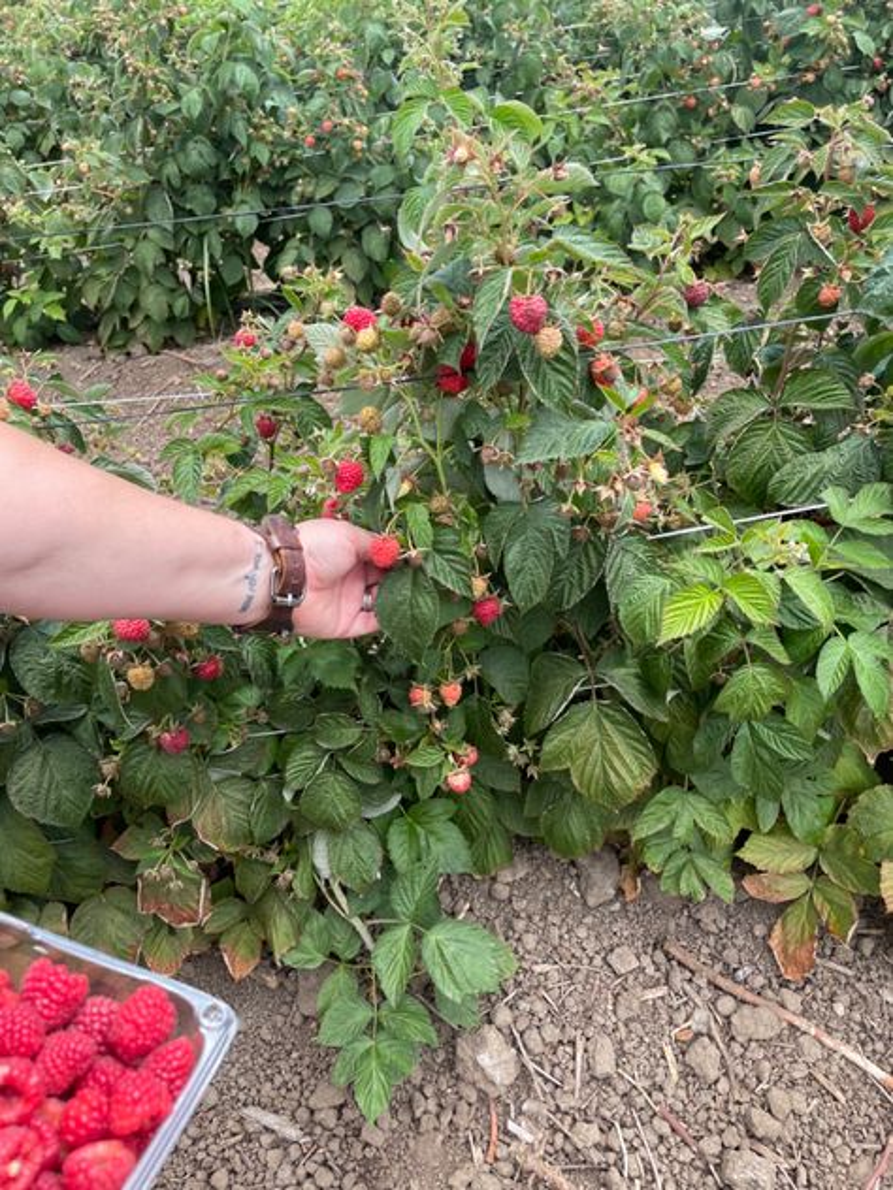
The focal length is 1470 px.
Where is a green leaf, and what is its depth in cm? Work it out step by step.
Location: (611, 755)
Edge pixels: (601, 703), (618, 808)
Span in the image = sqrt((618 - 601)^2 + (808 - 703)^2) = 106 px
Actual span: about 7.2 cm
Distance from the camera = focal length * actual span / span in the image = 1470 * 7.2 / 106 = 99.8 cm
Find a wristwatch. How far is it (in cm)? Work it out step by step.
Location: (283, 573)
Edge pixels: (283, 516), (283, 633)
Span in the image = 633 - 516 = 117 px
Actual span: about 6.9 cm
Distance from the camera = focal length * actual span / span in the image = 1470 * 6.9 / 117 = 86.7 cm
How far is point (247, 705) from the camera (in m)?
1.004
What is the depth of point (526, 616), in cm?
99.0
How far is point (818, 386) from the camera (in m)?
0.997
